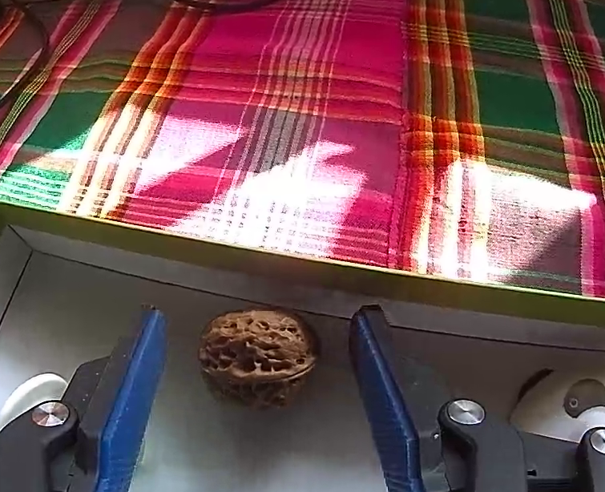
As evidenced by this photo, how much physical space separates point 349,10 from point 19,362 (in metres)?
0.213

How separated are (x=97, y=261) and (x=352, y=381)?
0.090 m

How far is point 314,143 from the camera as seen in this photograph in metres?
0.183

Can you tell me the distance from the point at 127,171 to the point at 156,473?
0.369 feet

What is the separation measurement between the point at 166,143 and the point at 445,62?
127 millimetres

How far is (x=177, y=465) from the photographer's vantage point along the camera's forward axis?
0.422 feet

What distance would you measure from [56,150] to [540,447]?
0.201 meters

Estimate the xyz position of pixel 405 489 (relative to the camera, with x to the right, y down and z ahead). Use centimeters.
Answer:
(1.8, 4.1, 7.5)

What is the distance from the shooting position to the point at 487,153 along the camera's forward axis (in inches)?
6.95

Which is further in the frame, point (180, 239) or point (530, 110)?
point (530, 110)

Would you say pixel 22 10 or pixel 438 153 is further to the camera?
pixel 22 10

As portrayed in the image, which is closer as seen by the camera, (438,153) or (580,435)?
(580,435)

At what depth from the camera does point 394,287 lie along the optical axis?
121mm

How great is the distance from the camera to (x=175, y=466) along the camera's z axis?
12.9cm

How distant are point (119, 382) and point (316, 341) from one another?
55 millimetres

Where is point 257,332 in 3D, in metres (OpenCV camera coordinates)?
(-0.011, 0.021, 0.118)

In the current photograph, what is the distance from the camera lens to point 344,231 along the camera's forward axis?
0.164 metres

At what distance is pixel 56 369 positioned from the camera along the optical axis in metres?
0.142

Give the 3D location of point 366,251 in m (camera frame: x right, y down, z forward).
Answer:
(0.021, 0.002, 0.160)

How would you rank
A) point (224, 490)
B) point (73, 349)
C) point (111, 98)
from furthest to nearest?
point (111, 98) → point (73, 349) → point (224, 490)

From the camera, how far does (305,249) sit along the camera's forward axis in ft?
0.529

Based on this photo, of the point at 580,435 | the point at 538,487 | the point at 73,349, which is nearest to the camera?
the point at 538,487

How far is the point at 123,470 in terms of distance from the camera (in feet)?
0.256
